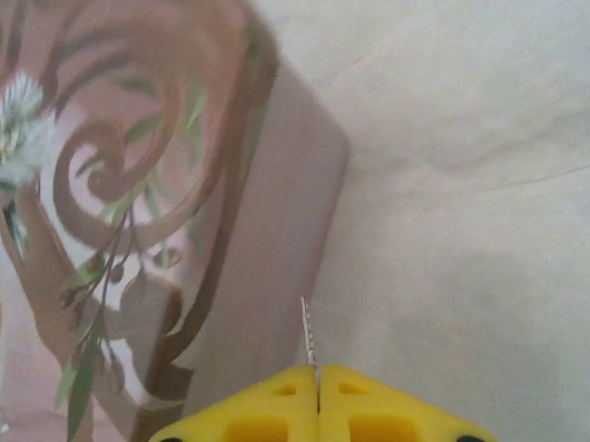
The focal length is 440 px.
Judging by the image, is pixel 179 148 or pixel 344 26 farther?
pixel 344 26

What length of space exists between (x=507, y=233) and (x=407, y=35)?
0.082 meters

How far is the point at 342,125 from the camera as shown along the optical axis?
0.168 meters

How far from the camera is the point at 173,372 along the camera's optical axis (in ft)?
0.292

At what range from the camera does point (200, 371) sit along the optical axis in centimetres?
9.8

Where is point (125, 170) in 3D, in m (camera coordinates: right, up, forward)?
(-0.035, 0.010, 0.093)

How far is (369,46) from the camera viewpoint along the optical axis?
16.8cm

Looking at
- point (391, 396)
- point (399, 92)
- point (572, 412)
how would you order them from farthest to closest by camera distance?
point (399, 92)
point (572, 412)
point (391, 396)

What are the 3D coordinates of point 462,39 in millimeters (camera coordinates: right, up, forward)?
(60, 65, 155)

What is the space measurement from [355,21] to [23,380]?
159 mm

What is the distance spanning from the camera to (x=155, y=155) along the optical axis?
0.295 feet

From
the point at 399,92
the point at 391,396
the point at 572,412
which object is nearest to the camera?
the point at 391,396

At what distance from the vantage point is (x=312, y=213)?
14.4 centimetres

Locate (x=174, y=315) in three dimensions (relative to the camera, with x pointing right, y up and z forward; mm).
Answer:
(-23, -18, 85)

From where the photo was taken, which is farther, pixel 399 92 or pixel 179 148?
pixel 399 92

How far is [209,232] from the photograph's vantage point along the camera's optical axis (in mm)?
90

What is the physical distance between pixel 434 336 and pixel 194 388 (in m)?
0.084

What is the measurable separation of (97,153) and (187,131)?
24 mm

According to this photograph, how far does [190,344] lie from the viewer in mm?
92

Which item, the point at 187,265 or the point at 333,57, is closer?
the point at 187,265

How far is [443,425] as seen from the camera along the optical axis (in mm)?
65

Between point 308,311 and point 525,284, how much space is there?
0.244ft

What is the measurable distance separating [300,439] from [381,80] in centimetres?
13.6
